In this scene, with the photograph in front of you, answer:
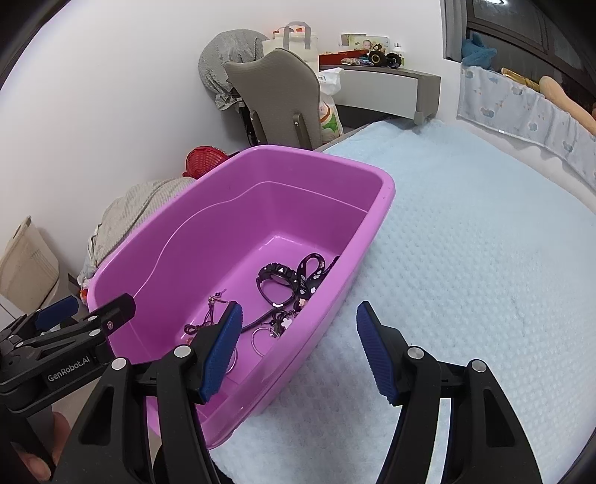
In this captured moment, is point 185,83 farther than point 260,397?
Yes

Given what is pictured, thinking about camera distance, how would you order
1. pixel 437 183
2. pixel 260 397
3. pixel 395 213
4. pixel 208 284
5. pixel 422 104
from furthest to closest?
pixel 422 104, pixel 437 183, pixel 395 213, pixel 208 284, pixel 260 397

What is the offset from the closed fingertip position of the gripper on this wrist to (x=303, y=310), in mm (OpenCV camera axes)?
(1, 2, 27)

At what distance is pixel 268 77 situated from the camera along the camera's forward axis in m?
0.62

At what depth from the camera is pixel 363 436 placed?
0.22 meters

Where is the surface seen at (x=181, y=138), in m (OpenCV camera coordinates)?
(-0.639, -0.628, 1.002)

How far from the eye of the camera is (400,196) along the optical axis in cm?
50.5

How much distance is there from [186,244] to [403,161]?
2.093 ft

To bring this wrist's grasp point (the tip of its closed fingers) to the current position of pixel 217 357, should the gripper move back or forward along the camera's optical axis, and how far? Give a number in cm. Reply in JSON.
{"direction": "back", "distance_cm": 4.9}

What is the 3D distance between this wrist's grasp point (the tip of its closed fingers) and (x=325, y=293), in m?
0.04

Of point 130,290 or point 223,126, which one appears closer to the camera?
point 130,290

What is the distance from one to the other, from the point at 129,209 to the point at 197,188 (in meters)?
0.76

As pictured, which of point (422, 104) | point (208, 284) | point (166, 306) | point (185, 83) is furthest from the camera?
point (185, 83)

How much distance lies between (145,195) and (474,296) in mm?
1137

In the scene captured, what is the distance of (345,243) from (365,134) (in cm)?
59.3

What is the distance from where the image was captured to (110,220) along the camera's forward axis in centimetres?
75.3

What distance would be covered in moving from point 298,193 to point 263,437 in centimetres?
37.4

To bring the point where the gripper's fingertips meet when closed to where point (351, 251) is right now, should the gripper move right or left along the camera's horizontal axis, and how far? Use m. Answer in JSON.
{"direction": "right", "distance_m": 0.041}

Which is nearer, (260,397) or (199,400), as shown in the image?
(199,400)

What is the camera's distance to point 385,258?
398 millimetres

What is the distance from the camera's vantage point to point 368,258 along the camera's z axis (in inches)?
15.85

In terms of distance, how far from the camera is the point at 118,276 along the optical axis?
0.740ft

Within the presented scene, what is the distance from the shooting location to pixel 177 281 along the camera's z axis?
0.32 meters

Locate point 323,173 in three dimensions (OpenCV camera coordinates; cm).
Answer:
(3.4, -11.7, 31.5)

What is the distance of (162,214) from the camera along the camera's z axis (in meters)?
0.26

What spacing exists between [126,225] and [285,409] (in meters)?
0.90

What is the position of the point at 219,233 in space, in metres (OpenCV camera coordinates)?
(-0.131, -0.033, 0.360)
